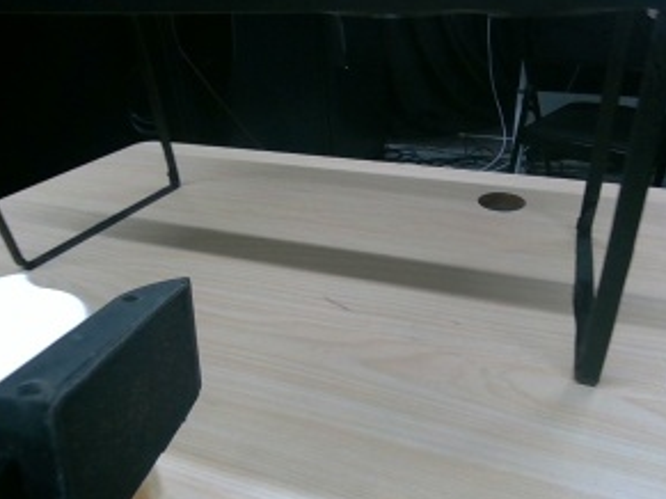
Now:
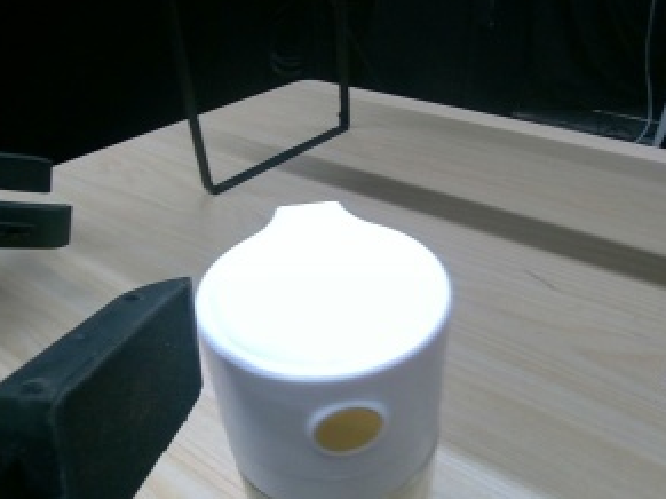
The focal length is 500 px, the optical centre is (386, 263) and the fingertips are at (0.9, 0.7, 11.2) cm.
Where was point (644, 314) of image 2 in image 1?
[421, 320]
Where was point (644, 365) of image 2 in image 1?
[414, 365]
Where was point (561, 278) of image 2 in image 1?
[356, 299]
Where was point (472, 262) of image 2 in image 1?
[276, 297]
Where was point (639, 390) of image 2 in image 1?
[406, 387]
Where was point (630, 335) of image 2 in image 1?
[406, 340]
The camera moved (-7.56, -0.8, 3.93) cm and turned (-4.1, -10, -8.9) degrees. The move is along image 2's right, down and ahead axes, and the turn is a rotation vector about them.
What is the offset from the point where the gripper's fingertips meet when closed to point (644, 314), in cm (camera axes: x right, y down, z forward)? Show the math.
In image 1: (421, 320)
Lens distortion: small
With the camera's turn undone = (421, 320) rotated by (4.1, 10, 8.9) degrees = (503, 297)
Disparity in x = 503 - 644 = -141 px
Pixels from centre = 503 - 386 = 117 px
Depth = (focal length * move right - pixels from centre * move ahead) / disparity = (500 * (-7.56) - 117 * 3.93) / (-141) = (-3780 - 459.81) / (-141) = -4239.81 / (-141) = 30.1 cm
Right of the camera = (x - centre x) * depth / focal length = (644 - 386) * 30.1 / 500 = 15.5 cm
Down from the camera = (y - centre y) * depth / focal length = (314 - 263) * 30.1 / 500 = 3.1 cm
Offset = (right, down, depth) - fingertips = (15.5, 3.1, 30.1) - (0.9, 0.7, 11.2) = (14.6, 2.4, 18.9) cm
If I closed now, would that point be between the fingertips? no
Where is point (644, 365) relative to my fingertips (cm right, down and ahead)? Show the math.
In image 1: (414, 365)
Lens distortion: small
With the camera's turn undone = (414, 365) rotated by (4.1, 10, 8.9) degrees = (488, 340)
Disparity in x = 488 - 644 = -156 px
Pixels from centre = 488 - 386 = 102 px
Depth = (focal length * move right - pixels from centre * move ahead) / disparity = (500 * (-7.56) - 102 * 3.93) / (-156) = (-3780 - 400.86) / (-156) = -4180.86 / (-156) = 26.8 cm
Right of the camera = (x - centre x) * depth / focal length = (644 - 386) * 26.8 / 500 = 13.8 cm
Down from the camera = (y - centre y) * depth / focal length = (365 - 263) * 26.8 / 500 = 5.5 cm
Offset = (right, down, depth) - fingertips = (13.8, 5.5, 26.8) - (0.9, 0.7, 11.2) = (12.9, 4.8, 15.6) cm
If I closed now, would that point be between the fingertips? no
